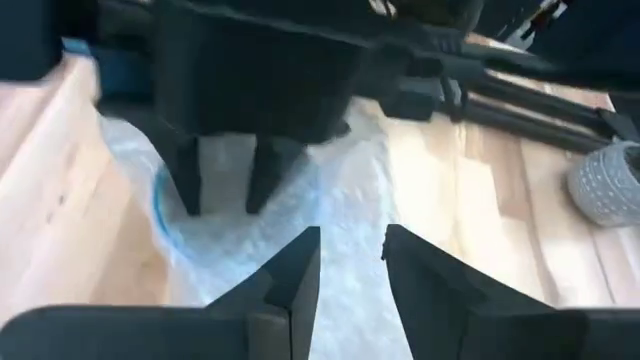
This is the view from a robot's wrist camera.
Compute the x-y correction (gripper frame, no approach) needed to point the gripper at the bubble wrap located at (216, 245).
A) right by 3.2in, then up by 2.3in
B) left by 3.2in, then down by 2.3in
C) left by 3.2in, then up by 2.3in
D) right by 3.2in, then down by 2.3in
B) left by 3.2in, then down by 2.3in
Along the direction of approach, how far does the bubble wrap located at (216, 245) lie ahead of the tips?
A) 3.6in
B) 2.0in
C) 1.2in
A) 3.6in
